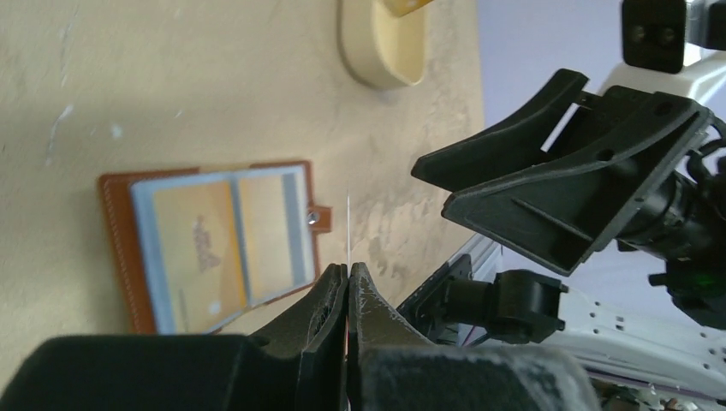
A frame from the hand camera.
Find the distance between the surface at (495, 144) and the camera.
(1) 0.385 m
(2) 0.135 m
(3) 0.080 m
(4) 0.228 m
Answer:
(4) 0.228 m
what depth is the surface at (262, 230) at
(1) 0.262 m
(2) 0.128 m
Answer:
(1) 0.262 m
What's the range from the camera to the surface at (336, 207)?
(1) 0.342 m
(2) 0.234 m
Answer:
(1) 0.342 m
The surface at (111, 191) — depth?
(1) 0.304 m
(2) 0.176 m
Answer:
(2) 0.176 m
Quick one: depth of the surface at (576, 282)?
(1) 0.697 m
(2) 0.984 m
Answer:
(1) 0.697 m
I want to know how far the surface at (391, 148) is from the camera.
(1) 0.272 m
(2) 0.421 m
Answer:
(2) 0.421 m
